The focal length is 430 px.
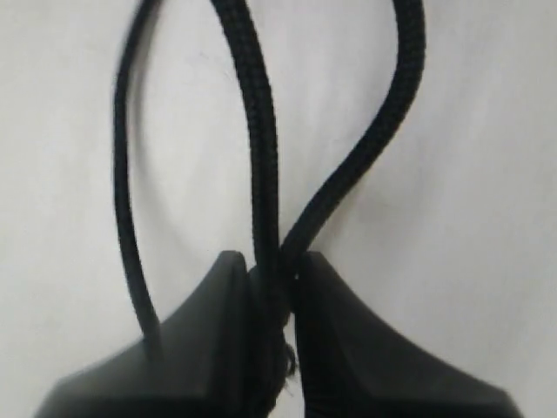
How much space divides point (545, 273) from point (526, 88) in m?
0.08

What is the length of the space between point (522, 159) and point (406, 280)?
75 millimetres

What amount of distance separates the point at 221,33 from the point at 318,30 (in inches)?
1.84

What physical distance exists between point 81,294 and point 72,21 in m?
0.14

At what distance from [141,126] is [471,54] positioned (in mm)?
160

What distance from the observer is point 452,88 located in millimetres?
195

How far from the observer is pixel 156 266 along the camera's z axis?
22.3 cm

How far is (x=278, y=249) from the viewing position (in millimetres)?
120

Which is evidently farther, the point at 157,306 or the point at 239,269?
the point at 157,306

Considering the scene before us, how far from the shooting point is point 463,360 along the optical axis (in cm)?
20.4

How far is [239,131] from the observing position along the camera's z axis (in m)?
0.21

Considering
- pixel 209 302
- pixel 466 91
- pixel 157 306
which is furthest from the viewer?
pixel 157 306

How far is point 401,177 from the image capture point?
7.94 inches

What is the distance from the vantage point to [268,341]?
11.8 cm

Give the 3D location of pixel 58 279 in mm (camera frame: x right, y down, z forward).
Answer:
(-117, 48, 232)

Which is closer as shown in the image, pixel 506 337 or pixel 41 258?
pixel 506 337

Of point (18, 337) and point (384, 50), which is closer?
point (384, 50)

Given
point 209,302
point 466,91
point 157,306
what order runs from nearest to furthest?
point 209,302, point 466,91, point 157,306

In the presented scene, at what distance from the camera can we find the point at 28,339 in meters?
0.24

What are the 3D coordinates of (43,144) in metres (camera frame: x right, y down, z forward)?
(-0.123, -0.023, 0.227)

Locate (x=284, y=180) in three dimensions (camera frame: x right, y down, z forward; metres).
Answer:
(0.004, -0.004, 0.210)

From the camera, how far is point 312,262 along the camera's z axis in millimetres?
108

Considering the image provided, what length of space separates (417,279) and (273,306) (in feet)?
0.36
